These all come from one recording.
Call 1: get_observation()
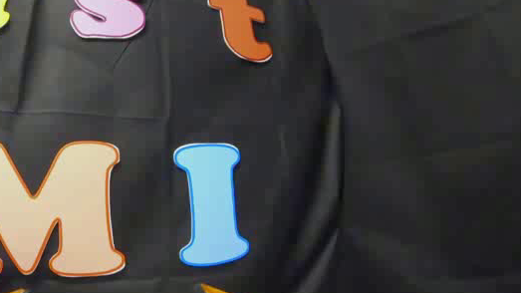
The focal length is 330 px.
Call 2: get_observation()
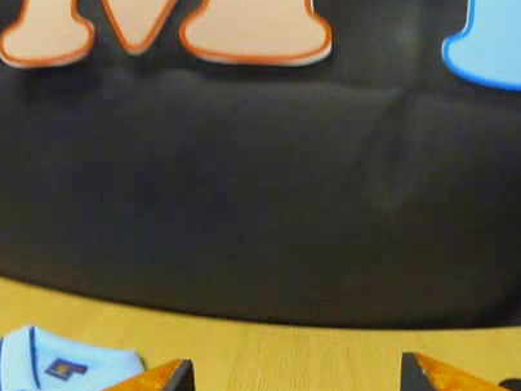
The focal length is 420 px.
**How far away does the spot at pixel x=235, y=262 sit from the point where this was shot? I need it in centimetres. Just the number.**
45.1

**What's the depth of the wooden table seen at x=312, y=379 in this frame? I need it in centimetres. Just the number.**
37.6

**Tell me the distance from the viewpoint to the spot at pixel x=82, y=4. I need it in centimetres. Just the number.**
35.6

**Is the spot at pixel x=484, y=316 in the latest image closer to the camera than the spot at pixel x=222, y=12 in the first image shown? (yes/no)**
Yes.

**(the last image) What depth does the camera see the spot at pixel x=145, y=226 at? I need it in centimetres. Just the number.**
44.0

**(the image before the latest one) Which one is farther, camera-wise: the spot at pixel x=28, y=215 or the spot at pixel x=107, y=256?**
spot at pixel x=107, y=256

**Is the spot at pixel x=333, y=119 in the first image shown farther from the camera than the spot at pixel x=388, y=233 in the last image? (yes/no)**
Yes.

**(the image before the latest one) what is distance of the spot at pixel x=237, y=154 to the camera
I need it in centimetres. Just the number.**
76.4

